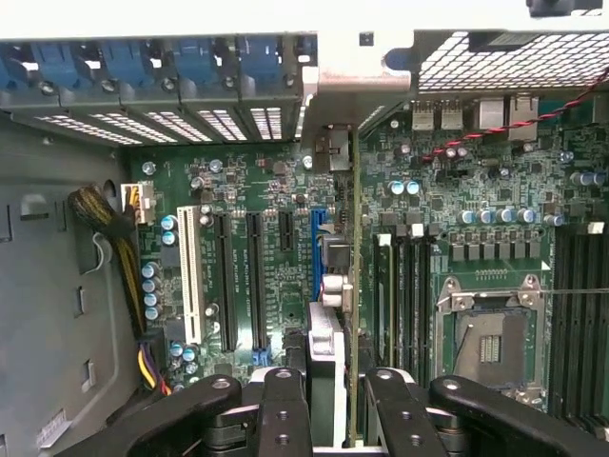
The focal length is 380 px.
The back slot openings at x=163, y=124 are at a depth of sixteen centimetres.
The range from the camera to the spot at pixel x=425, y=385 is twenty-five centimetres.
Seen from the camera, the spot at pixel x=120, y=185 lies at a depth of twenty-three centimetres.
By my estimate, the spot at pixel x=436, y=100 is twenty-two centimetres from the camera.
A straight line from the spot at pixel x=53, y=332 to the back slot openings at x=163, y=124 would be ten centimetres long.
